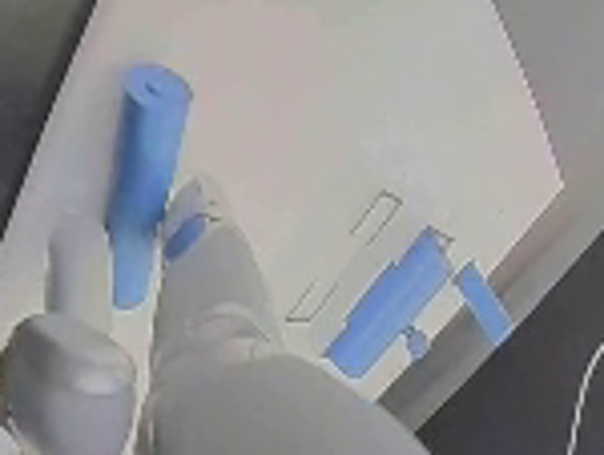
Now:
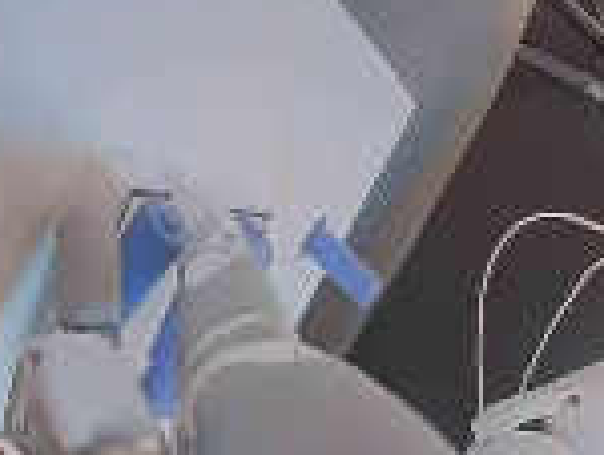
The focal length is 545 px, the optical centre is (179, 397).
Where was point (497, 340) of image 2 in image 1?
[593, 421]
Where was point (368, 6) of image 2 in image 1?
[549, 94]
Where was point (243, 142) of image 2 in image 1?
[443, 174]
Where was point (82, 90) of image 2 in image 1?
[371, 103]
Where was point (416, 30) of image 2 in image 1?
[578, 121]
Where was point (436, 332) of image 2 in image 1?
[535, 401]
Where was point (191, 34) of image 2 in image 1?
[438, 86]
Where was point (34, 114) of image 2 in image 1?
[343, 109]
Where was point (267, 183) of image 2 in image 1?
[448, 212]
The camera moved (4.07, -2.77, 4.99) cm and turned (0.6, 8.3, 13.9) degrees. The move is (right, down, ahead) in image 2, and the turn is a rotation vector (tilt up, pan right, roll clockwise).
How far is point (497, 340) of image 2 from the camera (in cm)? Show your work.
Match in image 1: (593, 421)
Lens distortion: too large to triangulate
Depth by eye ≈ 69.8 cm
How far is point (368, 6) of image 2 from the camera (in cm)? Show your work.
Match in image 1: (549, 94)
Lens distortion: too large to triangulate
Depth by eye ≈ 20.1 cm
